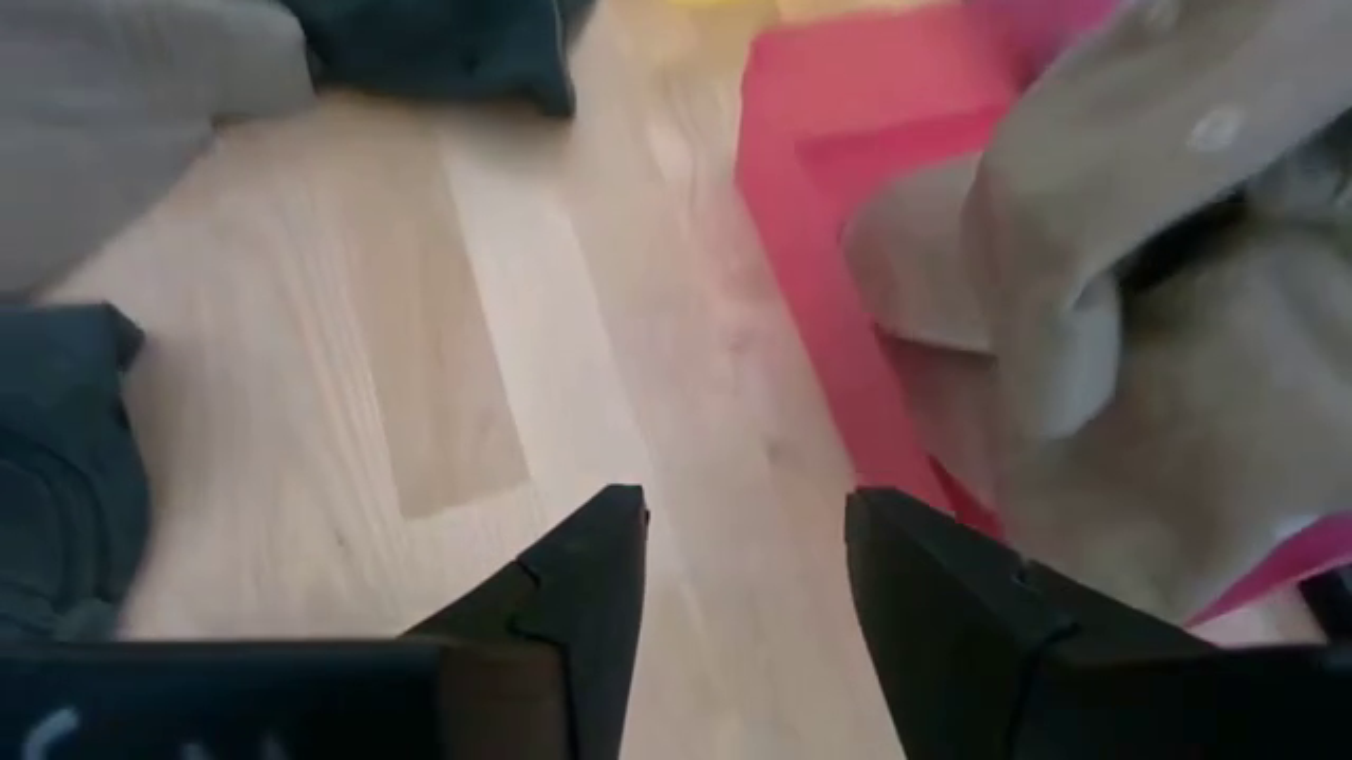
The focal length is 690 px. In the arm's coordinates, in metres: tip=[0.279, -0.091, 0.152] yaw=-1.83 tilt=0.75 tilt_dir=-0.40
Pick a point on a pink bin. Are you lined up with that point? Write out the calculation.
Pink bin: at (879, 91)
Spot straight below the gripper: (654, 591)
Offset right in the image ≈ 0.101 m
Offset up in the image ≈ 0.224 m
Image right, in the arm's axes = (cos(yaw), sin(yaw)) = (cos(-1.83), sin(-1.83)) = (-0.256, -0.967)
Image up, in the arm's axes = (-sin(yaw), cos(yaw)) = (0.967, -0.256)
Move = offset right × image right + offset up × image up = 0.101 × (-0.256, -0.967) + 0.224 × (0.967, -0.256) = (0.191, -0.155) m
Goal = tip + move = (0.279, -0.091) + (0.191, -0.155) = (0.470, -0.246) m
Distance to move = √(0.191² + (-0.155)²) = 0.246 m
Lined up (within 0.02 m)? 0.246 ≥ 0.02, so no
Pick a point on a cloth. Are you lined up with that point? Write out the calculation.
Cloth: at (123, 70)
Spot straight below the gripper: (654, 591)
Offset right in the image ≈ -0.211 m
Offset up in the image ≈ 0.185 m
Image right, in the arm's axes = (cos(yaw), sin(yaw)) = (cos(-1.83), sin(-1.83)) = (-0.256, -0.967)
Image up, in the arm's axes = (-sin(yaw), cos(yaw)) = (0.967, -0.256)
Move = offset right × image right + offset up × image up = -0.211 × (-0.256, -0.967) + 0.185 × (0.967, -0.256) = (0.233, 0.157) m
Goal = tip + move = (0.279, -0.091) + (0.233, 0.157) = (0.512, 0.066) m
Distance to move = √(0.233² + 0.157²) = 0.281 m
Lined up (within 0.02 m)? 0.281 ≥ 0.02, so no
